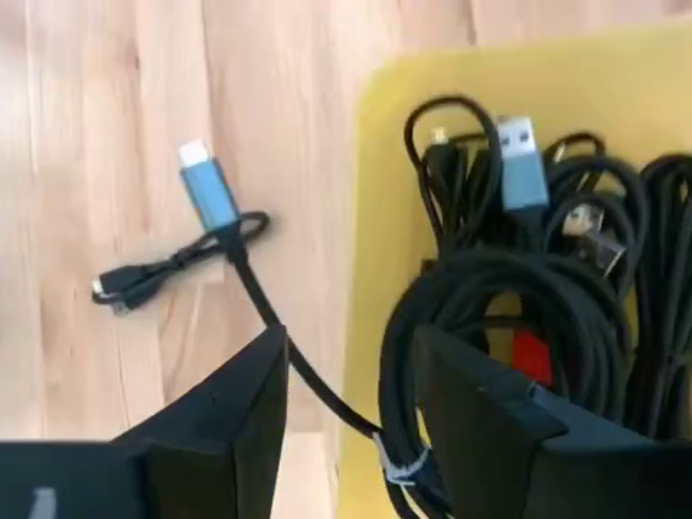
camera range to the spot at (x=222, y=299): 241 mm.
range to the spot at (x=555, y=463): 58 mm.
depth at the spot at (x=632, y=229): 169 mm.
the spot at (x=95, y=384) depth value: 265 mm.
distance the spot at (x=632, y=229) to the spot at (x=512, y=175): 44 mm.
